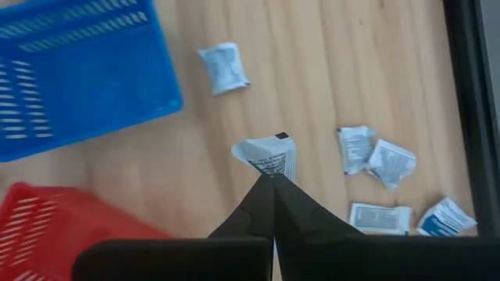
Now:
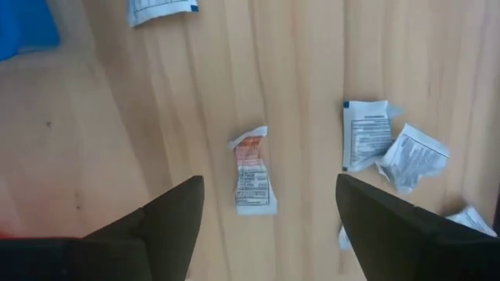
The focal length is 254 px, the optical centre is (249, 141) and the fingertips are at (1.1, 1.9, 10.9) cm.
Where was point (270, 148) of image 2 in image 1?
[295, 161]
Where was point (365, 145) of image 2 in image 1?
[355, 155]
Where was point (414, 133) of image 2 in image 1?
[387, 145]
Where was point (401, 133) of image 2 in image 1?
[377, 145]
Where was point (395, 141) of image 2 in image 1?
[374, 151]
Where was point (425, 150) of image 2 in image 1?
[398, 156]
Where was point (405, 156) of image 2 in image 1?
[385, 161]
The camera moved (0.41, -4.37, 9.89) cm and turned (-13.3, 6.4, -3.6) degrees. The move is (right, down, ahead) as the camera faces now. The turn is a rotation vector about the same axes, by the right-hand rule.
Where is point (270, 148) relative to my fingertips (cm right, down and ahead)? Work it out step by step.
Match in image 1: (295, 161)
Lens distortion: small
With the camera's turn undone = (295, 161) rotated by (13.3, -6.4, 3.6) degrees = (267, 104)
Shift in y = 104 - 148 = -44 px
Pixels from centre = 104 - 141 = -37 px
Depth = (focal length * move down - pixels from centre * move ahead) / shift = (254 * (-4.37) - (-37) * 9.89) / (-44) = (-1109.98 - (-365.93)) / (-44) = -744.05 / (-44) = 16.9 cm
Right of the camera = (x - centre x) * depth / focal length = (270 - 249) * 16.9 / 254 = 1.4 cm
Down from the camera = (y - centre y) * depth / focal length = (148 - 141) * 16.9 / 254 = 0.5 cm
Offset = (right, down, depth) - fingertips = (1.4, 0.5, 16.9) - (1.1, 1.9, 10.9) = (0.3, -1.4, 6.0) cm
Between the fingers? no
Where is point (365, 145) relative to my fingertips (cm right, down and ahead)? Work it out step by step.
Match in image 1: (355, 155)
Lens distortion: small
With the camera's turn undone = (355, 155) rotated by (13.3, -6.4, 3.6) degrees = (325, 102)
Shift in y = 102 - 145 = -43 px
Pixels from centre = 102 - 141 = -39 px
Depth = (focal length * move down - pixels from centre * move ahead) / shift = (254 * (-4.37) - (-39) * 9.89) / (-43) = (-1109.98 - (-385.71)) / (-43) = -724.27 / (-43) = 16.8 cm
Right of the camera = (x - centre x) * depth / focal length = (365 - 249) * 16.8 / 254 = 7.7 cm
Down from the camera = (y - centre y) * depth / focal length = (145 - 141) * 16.8 / 254 = 0.3 cm
Offset = (right, down, depth) - fingertips = (7.7, 0.3, 16.8) - (1.1, 1.9, 10.9) = (6.6, -1.6, 5.9) cm
Between the fingers? no
